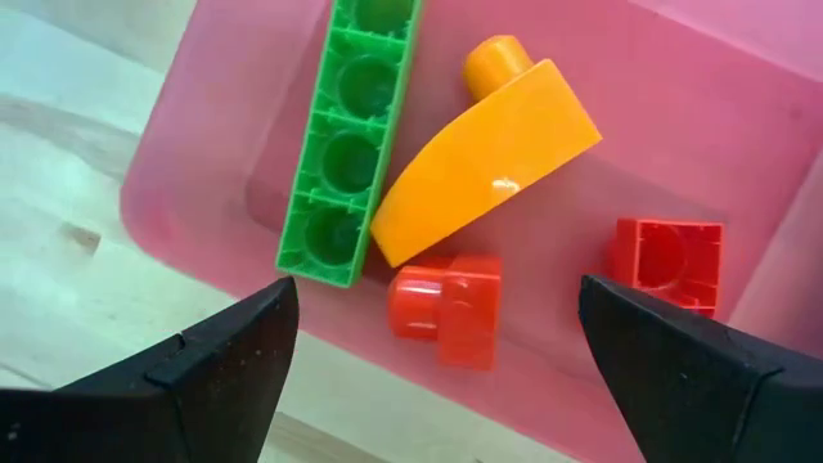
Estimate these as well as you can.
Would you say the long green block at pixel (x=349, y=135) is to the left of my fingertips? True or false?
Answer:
True
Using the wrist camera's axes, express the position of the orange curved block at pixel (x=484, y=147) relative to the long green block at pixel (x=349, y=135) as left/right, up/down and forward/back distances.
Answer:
Right by 2.1 inches, down by 0.2 inches, back by 0.3 inches
